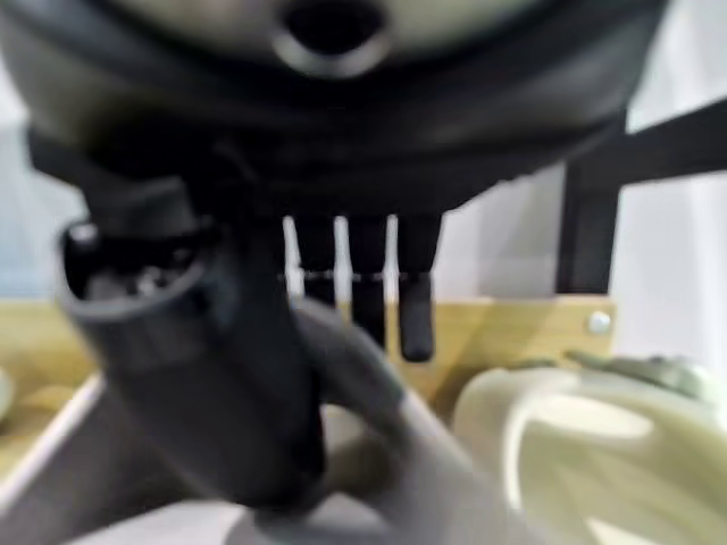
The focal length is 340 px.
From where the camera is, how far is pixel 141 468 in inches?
4.03

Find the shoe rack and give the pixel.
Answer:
(584, 228)

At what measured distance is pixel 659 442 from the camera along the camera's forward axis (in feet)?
0.437

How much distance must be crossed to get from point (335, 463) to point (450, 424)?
0.430ft

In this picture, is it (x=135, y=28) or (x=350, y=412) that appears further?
(x=350, y=412)

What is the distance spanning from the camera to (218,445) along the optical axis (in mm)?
72

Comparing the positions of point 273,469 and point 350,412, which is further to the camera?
point 350,412

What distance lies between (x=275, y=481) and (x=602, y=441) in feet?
0.443

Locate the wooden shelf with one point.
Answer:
(510, 324)

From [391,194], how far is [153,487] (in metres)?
0.111

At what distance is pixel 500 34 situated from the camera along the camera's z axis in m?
0.042

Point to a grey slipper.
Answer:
[374, 432]

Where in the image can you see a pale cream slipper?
(592, 443)

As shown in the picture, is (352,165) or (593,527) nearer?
(352,165)

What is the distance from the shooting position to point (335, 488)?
0.092m

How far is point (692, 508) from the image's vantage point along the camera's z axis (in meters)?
0.120

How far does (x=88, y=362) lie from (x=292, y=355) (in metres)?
0.263

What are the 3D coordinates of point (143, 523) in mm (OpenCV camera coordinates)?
(-57, 62, 87)

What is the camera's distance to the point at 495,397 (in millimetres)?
152

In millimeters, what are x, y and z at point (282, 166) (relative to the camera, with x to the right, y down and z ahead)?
(-14, -19, 57)

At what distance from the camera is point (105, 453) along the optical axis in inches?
3.90
